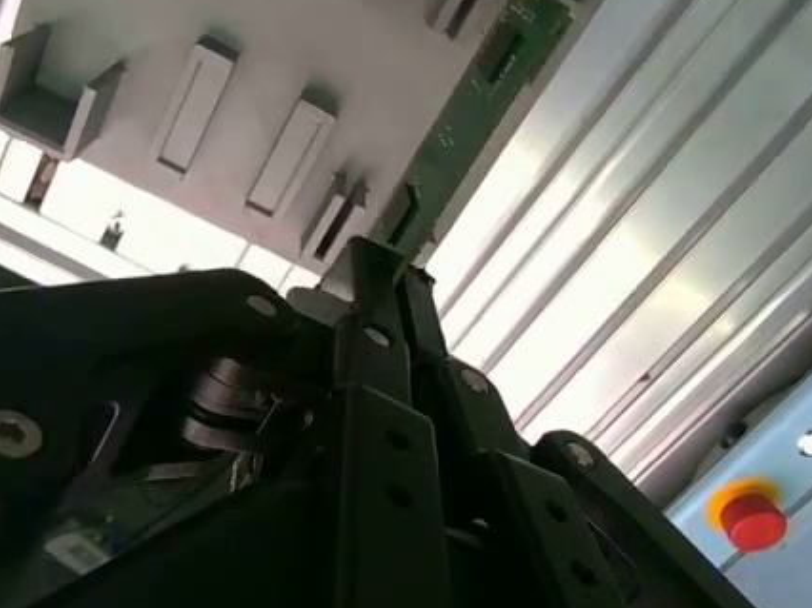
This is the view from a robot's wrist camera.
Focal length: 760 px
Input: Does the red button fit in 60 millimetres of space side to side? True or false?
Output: true
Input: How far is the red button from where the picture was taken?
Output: 376 millimetres
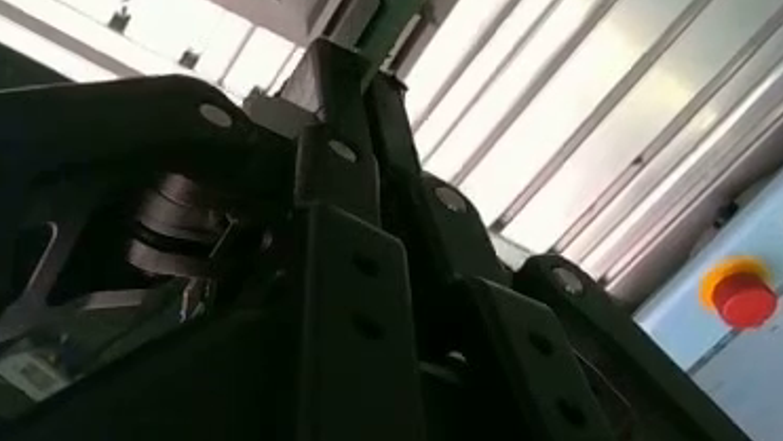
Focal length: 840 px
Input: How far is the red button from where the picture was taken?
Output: 428 millimetres
